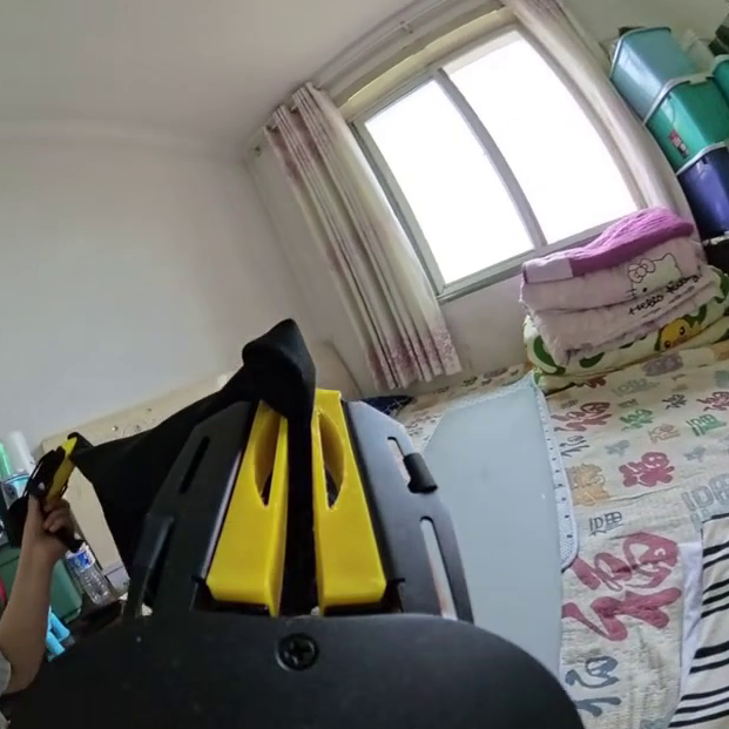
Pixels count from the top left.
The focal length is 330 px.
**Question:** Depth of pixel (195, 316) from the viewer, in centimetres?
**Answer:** Estimated at 190.3 centimetres.

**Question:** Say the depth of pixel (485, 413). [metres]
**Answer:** 1.544 metres, roughly.

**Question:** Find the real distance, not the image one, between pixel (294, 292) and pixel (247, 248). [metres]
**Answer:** Estimated: 0.538 metres.

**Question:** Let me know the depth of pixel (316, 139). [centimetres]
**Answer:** Roughly 235.9 centimetres from the viewpoint.

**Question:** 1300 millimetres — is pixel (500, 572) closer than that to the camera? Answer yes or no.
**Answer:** Yes

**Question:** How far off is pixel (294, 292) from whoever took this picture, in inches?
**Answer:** The camera is 107.6 inches from pixel (294, 292).

